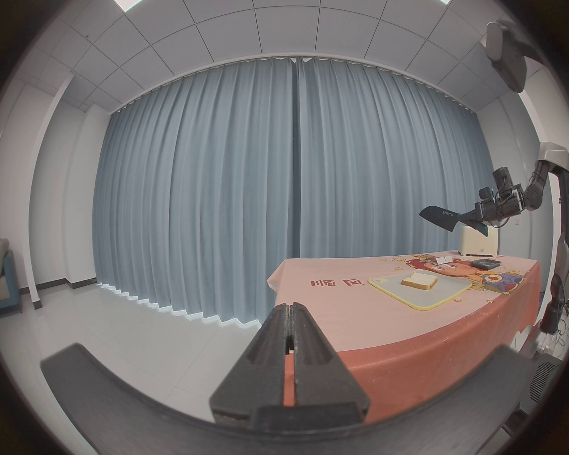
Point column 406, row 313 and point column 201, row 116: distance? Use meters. Approximately 1.944 m.
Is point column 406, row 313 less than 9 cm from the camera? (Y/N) N.
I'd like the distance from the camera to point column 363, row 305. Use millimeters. Approximately 258 mm.
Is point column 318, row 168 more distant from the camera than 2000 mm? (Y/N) N.
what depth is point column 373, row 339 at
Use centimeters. Approximately 16.2 cm.
